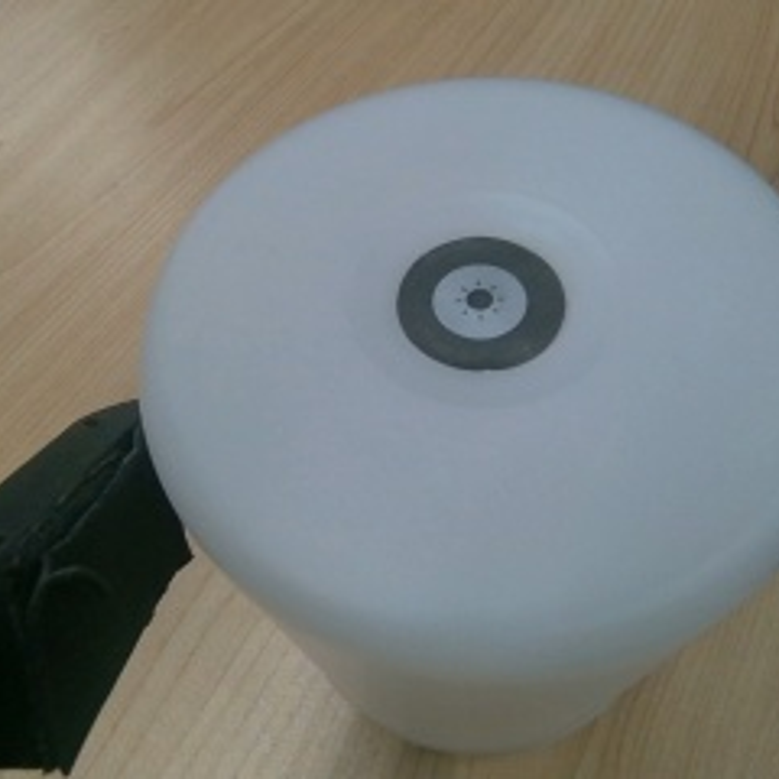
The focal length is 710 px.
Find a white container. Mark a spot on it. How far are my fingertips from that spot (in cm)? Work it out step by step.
Where the fingertips would meet: at (459, 436), depth ≈ 11.4 cm
White container: at (498, 459), depth ≈ 6.5 cm
Ahead = object depth - fingertip depth = 6.5 - 11.4 = -4.9 cm
Right of the fingertips ≈ -0.1 cm
Down from the fingertips ≈ -0.1 cm
Distance = sqrt(ahead^2 + right^2 + down^2) = sqrt((-4.9)^2 + (-0.1)^2 + (-0.1)^2) = 4.9 cm
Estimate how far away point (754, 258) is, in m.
0.073
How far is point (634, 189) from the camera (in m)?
0.078
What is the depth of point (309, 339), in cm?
7.2
